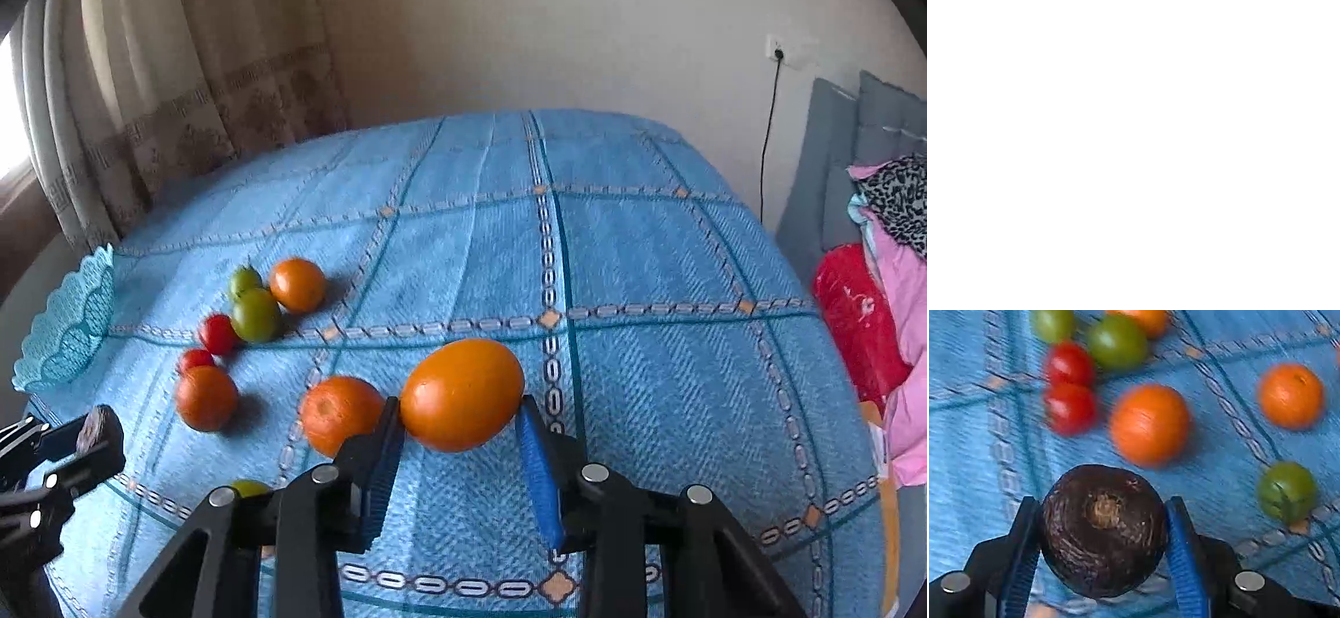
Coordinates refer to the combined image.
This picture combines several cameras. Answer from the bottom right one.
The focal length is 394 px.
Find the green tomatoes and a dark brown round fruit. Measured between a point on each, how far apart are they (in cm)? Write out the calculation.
Green tomatoes: pixel (1118, 340), depth ≈ 21.5 cm
Dark brown round fruit: pixel (1104, 537), depth ≈ 10.0 cm
Gap across the image ≈ 7.3 cm
Depth gap = 21.5 − 10.0 = 11.5 cm
Distance = √(gap across the image² + depth gap²) = √(7.3² + 11.5²) = 13.6 cm
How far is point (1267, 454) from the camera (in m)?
0.197
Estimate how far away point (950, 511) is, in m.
0.162
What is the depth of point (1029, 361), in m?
0.230
